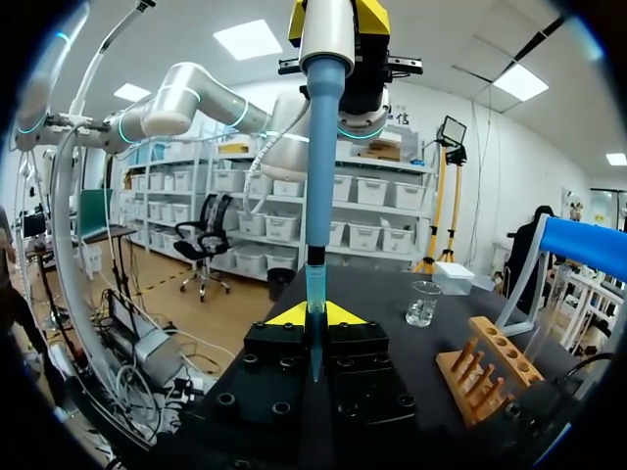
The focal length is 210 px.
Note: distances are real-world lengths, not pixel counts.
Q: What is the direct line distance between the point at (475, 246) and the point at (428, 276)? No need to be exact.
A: Around 2.2 metres, point to point.
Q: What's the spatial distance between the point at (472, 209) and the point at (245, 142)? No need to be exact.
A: Somewhere around 2.8 metres.
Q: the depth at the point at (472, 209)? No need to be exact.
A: The depth is 2.0 metres.
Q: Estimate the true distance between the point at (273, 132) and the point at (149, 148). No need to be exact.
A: approx 3.3 metres
